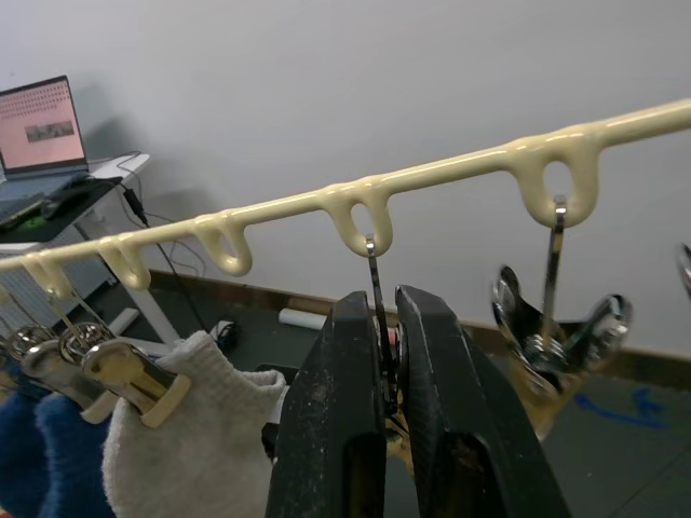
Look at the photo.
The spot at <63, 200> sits 35.9 inches from the camera.
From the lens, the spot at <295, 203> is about 4.6 inches away.
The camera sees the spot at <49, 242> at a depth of 33.2 inches.
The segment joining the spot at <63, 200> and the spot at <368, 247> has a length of 40.2 inches.
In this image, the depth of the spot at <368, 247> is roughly 4.5 inches.
